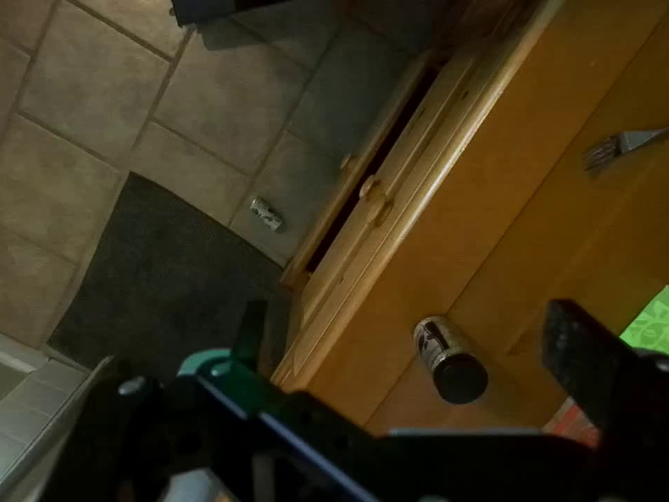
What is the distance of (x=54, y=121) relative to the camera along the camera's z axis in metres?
1.286

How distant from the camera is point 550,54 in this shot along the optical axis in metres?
0.451

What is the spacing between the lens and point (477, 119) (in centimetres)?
46.9

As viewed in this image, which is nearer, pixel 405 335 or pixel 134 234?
pixel 405 335

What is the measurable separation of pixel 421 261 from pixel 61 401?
48.01 inches

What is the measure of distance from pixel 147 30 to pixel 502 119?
1064 millimetres

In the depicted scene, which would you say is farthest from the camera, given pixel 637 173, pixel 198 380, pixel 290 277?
pixel 290 277

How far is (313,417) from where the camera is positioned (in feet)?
0.297

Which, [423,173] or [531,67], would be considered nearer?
[531,67]

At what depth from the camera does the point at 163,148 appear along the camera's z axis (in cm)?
131.8

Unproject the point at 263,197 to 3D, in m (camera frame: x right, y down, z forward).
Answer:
(-0.192, -0.143, 1.359)

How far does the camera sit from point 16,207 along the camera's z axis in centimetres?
135.0

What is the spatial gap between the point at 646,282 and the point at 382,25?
0.942 metres

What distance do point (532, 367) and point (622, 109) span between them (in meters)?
0.265

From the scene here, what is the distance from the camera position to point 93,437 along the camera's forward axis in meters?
0.090

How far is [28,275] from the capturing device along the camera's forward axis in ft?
4.618

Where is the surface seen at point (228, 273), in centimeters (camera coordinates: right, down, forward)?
(-29.6, 6.3, 141.5)

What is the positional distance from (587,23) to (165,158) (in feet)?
3.611

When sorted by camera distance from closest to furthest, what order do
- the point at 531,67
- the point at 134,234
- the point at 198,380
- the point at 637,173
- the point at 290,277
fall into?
the point at 198,380, the point at 531,67, the point at 637,173, the point at 290,277, the point at 134,234

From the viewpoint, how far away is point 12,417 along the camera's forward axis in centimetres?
122.0

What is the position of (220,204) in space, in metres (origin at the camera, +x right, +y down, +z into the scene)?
(-0.307, -0.125, 1.363)

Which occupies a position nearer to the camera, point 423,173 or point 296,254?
point 423,173

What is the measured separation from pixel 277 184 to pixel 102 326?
663 mm
